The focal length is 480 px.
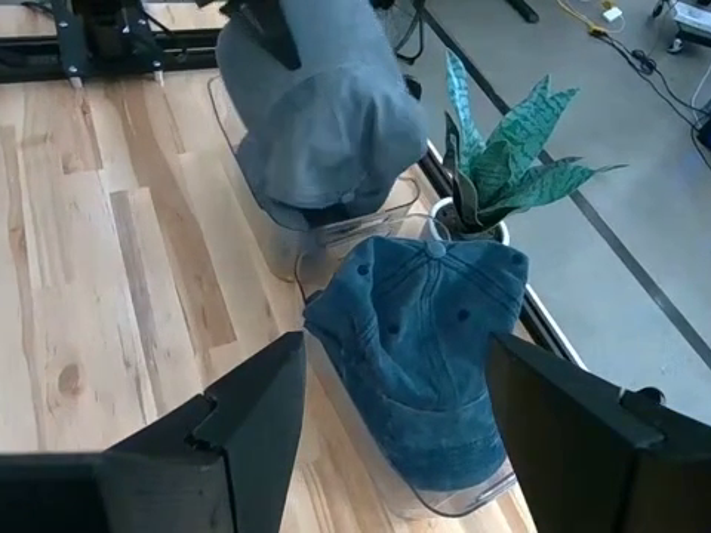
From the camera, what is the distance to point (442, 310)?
1.363 ft

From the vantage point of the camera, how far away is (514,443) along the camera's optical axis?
9.2cm

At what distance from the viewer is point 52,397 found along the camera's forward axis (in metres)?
0.434

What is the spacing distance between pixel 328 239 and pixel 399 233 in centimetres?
10.4

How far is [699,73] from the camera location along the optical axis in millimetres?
2884

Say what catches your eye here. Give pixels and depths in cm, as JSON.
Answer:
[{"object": "blue hat", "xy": [431, 356], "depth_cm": 40.6}]

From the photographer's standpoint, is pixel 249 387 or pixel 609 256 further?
pixel 609 256

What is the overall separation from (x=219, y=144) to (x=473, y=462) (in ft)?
1.657

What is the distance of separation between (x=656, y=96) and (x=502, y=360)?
10.492 ft

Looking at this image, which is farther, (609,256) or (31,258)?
(609,256)

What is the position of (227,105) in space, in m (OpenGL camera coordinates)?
(-0.188, 0.236, -0.704)

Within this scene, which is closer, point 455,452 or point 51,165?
point 455,452

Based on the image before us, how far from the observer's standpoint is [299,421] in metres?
0.097

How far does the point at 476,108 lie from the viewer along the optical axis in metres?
2.271

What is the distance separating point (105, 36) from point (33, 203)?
26.5 cm

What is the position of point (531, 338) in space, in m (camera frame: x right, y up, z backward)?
(0.208, -0.085, -0.566)

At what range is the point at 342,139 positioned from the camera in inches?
17.73

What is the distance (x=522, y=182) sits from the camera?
490mm
